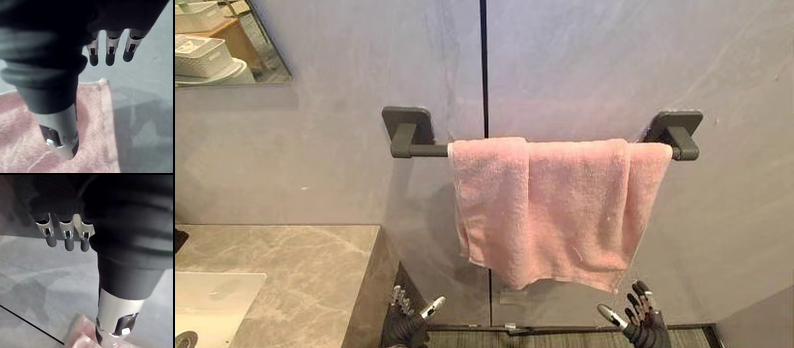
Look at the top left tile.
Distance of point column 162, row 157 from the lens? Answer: 10.2 inches
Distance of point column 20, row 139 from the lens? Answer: 8.4 inches
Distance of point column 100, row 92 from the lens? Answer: 11.5 inches
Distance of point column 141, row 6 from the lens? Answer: 2.4 inches
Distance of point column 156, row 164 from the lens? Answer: 9.9 inches
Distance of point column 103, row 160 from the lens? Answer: 9.0 inches
